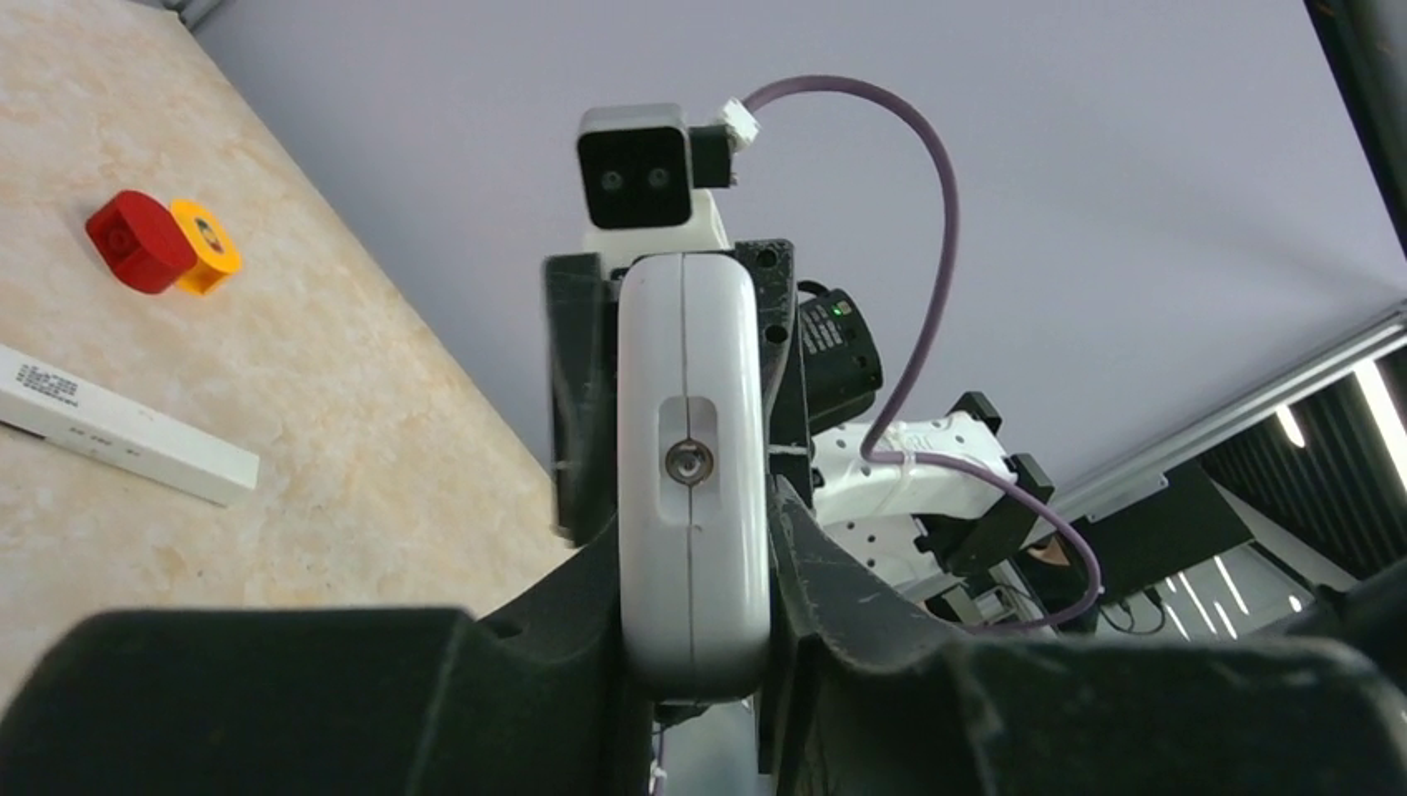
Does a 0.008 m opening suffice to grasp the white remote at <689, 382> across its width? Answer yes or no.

no

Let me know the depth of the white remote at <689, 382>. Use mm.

91 mm

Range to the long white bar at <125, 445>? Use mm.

391 mm

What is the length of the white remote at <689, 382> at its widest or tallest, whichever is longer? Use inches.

2.2 in

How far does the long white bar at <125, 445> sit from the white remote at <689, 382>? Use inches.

17.4 in

